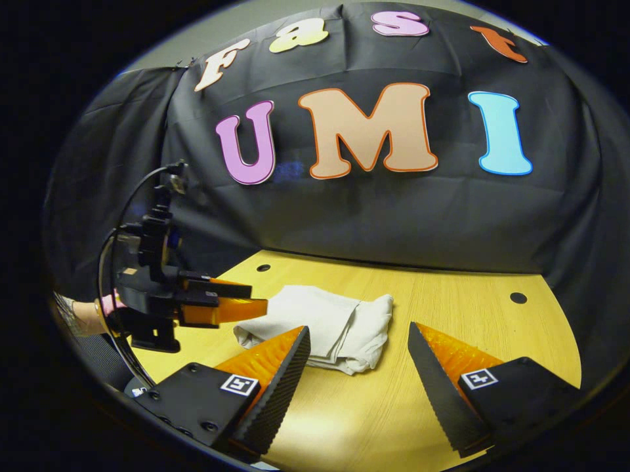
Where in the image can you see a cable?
(120, 212)

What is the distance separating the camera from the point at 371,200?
600 mm

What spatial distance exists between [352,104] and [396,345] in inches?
27.20

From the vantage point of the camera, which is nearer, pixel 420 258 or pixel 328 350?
pixel 328 350

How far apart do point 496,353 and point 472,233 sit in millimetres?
393

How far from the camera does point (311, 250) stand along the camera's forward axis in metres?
0.814

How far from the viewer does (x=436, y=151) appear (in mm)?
453

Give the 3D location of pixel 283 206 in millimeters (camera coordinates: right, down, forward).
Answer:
(-117, -121, 750)

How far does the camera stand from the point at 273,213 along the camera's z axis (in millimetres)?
789

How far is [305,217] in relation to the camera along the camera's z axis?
2.424ft

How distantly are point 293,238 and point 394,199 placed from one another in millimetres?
424

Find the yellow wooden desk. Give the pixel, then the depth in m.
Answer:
(459, 307), 0.410 m

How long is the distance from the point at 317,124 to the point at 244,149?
11.95 inches

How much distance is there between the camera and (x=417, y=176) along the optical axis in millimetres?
508

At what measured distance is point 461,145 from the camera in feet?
1.351

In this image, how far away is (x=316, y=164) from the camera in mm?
609

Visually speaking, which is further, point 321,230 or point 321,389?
point 321,230

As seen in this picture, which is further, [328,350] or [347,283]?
[347,283]

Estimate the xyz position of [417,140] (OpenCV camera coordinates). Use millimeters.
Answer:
(260, -297, 462)
